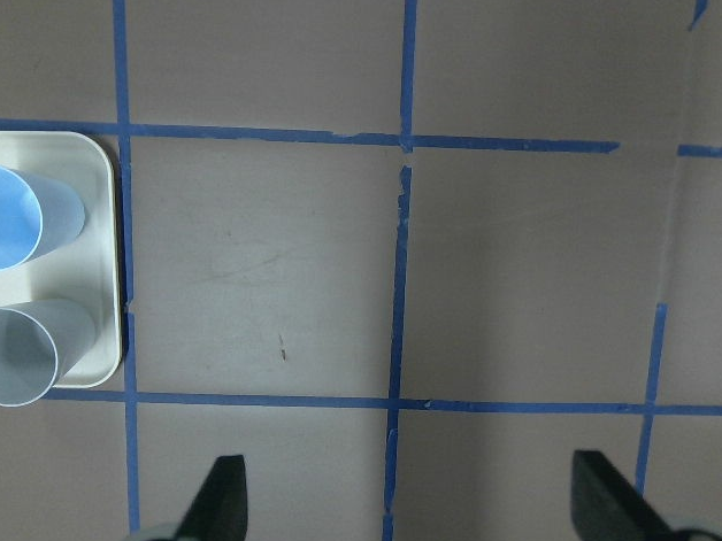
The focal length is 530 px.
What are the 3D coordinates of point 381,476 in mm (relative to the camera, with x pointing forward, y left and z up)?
(505, -19, -195)

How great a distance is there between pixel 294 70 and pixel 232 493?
0.388m

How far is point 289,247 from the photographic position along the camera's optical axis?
0.470 metres

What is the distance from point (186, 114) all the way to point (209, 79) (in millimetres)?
35

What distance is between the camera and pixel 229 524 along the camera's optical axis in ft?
0.420

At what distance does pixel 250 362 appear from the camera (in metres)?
0.486

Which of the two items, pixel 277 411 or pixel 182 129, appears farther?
pixel 277 411

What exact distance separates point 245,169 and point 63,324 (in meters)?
0.191

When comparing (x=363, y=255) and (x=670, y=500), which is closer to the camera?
(x=363, y=255)

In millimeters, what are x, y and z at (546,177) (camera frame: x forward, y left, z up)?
(464, -162, 81)

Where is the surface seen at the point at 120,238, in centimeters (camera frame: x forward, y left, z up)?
(46.8, 21.1, 2.8)

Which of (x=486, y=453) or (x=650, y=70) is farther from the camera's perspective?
(x=486, y=453)

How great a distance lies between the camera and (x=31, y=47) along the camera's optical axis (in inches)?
17.39

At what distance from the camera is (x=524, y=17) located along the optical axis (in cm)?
44.4

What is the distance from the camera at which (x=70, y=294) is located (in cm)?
47.2

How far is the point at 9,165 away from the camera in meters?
0.455

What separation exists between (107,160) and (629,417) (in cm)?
52.1

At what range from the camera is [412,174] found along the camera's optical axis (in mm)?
462

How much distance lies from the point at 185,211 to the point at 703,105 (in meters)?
0.457

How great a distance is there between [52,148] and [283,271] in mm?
220

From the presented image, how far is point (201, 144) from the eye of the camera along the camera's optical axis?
0.456 metres
